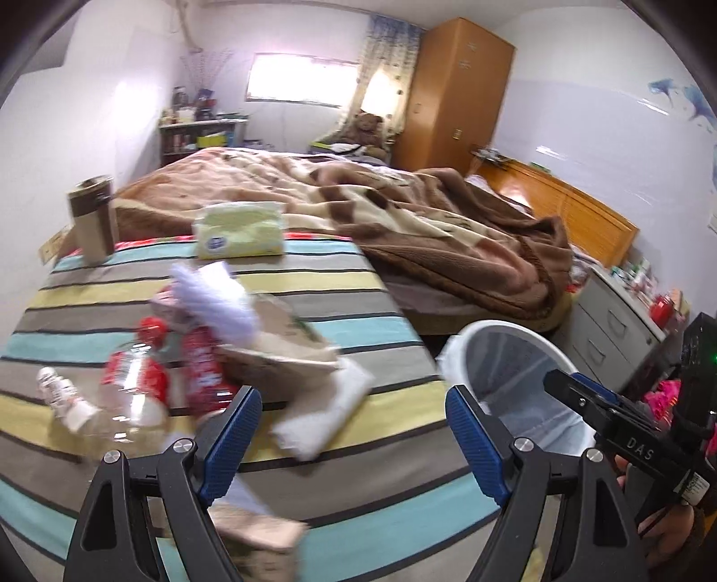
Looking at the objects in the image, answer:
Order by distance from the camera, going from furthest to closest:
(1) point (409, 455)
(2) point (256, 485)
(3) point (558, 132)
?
(3) point (558, 132)
(1) point (409, 455)
(2) point (256, 485)

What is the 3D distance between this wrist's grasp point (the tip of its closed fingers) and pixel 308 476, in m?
0.10

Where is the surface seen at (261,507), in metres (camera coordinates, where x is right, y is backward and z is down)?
(-0.060, -0.138, 0.124)

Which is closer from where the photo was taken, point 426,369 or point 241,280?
point 426,369

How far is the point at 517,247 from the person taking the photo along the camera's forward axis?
832 millimetres

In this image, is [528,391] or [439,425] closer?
[439,425]

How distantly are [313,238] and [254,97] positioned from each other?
2.46 m

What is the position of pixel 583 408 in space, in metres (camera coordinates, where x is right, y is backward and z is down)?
(0.143, -0.121, 0.059)

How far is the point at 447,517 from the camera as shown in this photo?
0.16 m

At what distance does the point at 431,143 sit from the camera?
1.72 meters

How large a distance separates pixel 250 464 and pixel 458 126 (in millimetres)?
2289

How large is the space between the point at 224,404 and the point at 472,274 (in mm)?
617

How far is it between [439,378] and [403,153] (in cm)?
245.8

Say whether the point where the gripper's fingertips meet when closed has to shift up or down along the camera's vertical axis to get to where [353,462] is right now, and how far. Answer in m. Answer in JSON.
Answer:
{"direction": "down", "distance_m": 0.079}

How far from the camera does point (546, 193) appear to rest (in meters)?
1.23

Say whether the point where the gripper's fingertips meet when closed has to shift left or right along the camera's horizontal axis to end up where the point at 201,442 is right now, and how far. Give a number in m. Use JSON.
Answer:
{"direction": "left", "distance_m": 0.049}

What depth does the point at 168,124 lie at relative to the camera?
56.95 inches

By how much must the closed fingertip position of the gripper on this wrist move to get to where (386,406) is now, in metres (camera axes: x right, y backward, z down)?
(0.027, -0.106, 0.048)

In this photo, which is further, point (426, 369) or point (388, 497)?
point (426, 369)

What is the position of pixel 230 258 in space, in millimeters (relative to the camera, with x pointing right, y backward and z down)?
(-184, -369, -82)

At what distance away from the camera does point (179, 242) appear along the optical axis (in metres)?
0.38

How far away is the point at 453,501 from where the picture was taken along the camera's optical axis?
173 mm

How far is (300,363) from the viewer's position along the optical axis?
0.19 meters

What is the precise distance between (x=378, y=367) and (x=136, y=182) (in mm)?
897

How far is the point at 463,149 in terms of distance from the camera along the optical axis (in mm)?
1748

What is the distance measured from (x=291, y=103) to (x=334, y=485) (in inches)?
110.58

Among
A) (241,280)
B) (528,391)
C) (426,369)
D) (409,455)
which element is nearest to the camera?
(409,455)
